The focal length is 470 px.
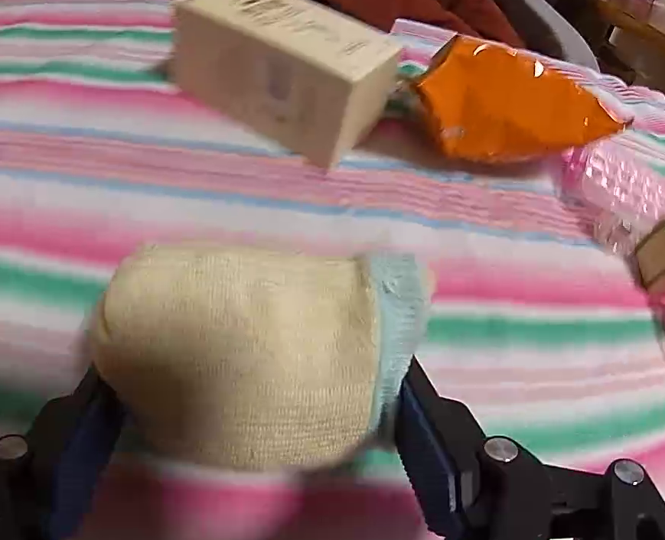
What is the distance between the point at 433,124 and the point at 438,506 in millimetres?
160

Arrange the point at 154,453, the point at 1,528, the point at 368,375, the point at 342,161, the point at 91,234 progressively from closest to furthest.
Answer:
the point at 1,528 → the point at 368,375 → the point at 154,453 → the point at 91,234 → the point at 342,161

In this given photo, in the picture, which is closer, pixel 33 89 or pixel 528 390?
pixel 528 390

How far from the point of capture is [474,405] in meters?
0.152

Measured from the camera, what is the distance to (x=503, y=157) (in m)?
0.213

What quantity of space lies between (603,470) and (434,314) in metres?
0.093

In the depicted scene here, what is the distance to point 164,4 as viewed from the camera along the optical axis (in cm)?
27.4

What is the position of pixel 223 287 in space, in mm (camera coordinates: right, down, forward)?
(-21, 4, 92)

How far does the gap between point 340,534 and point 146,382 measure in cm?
7.1

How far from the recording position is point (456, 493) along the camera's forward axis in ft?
0.242

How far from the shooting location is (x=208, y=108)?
213mm

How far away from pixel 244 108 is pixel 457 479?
0.180 metres

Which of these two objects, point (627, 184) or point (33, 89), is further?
point (627, 184)

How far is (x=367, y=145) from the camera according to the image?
0.729ft

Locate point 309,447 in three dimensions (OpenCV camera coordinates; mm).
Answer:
(-4, 38, 95)

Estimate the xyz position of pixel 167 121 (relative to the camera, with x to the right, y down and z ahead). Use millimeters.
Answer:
(-75, -68, 200)

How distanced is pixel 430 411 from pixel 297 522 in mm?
53

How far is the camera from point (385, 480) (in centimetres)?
12.9

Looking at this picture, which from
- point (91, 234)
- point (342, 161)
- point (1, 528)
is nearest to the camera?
point (1, 528)

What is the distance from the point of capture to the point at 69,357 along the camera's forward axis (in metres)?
0.126

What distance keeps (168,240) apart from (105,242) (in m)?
0.023

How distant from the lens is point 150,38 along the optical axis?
0.242 metres

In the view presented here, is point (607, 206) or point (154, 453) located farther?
point (607, 206)
